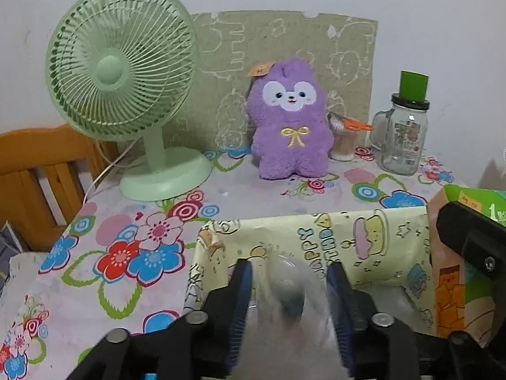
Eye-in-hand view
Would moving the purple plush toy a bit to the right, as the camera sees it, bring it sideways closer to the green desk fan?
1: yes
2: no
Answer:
2
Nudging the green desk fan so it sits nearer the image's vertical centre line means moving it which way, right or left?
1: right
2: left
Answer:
1
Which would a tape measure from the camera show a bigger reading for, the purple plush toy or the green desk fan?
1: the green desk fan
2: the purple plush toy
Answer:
2
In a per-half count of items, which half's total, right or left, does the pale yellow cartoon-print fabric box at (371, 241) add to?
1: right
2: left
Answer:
1
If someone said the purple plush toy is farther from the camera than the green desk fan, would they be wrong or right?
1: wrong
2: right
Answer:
2
